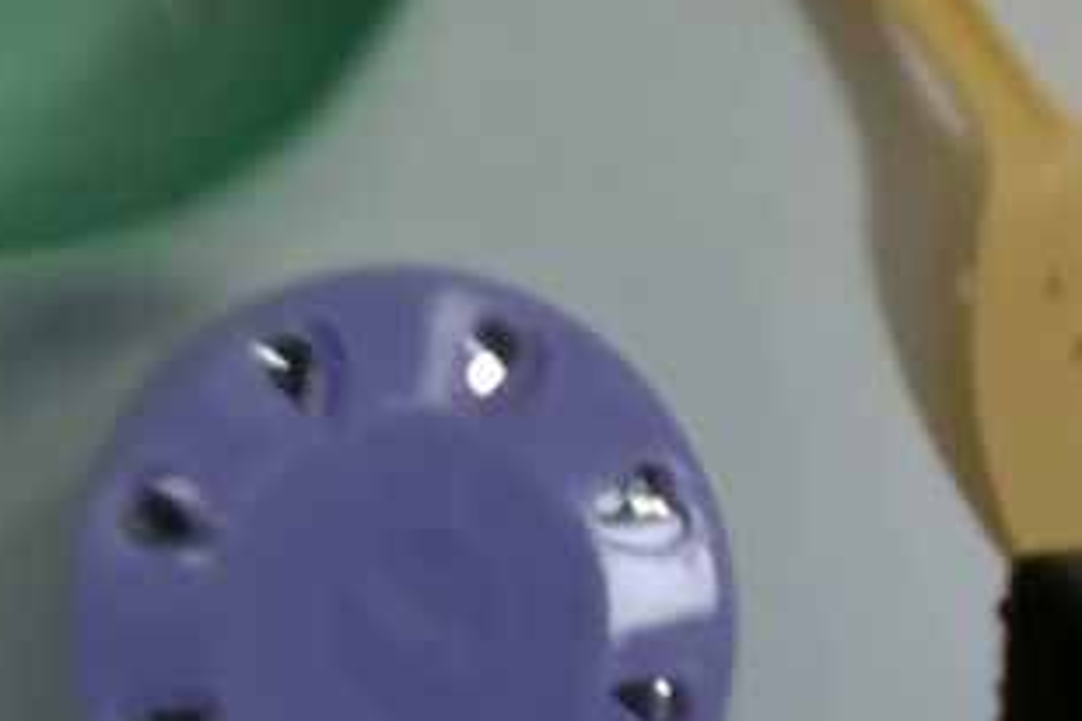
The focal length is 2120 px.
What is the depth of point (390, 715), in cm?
21.9
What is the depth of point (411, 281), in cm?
22.8
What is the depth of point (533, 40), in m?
0.294
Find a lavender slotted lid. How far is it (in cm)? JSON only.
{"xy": [404, 582], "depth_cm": 22.1}
